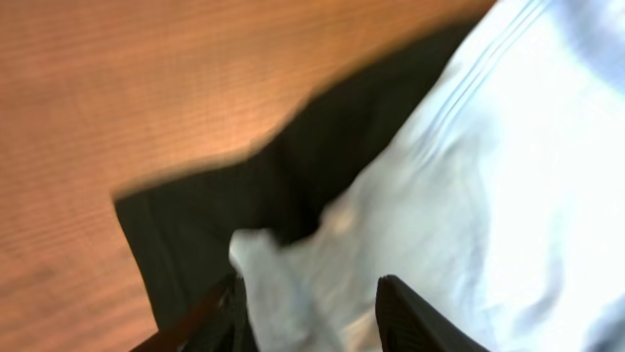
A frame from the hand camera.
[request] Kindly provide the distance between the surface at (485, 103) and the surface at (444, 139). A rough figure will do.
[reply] around 3 cm
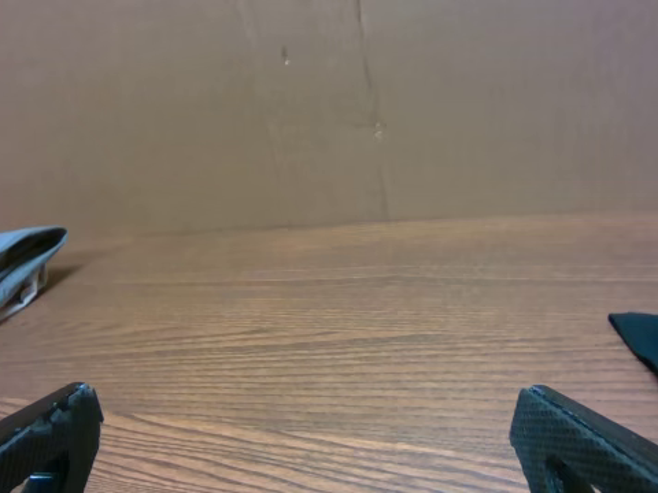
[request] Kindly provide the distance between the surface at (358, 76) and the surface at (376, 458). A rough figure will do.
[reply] around 43 cm
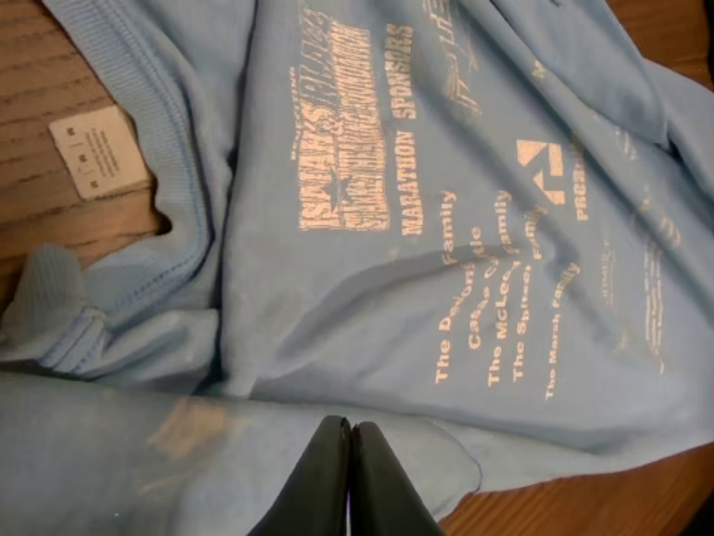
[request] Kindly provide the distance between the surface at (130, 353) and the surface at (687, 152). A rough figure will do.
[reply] around 37 cm
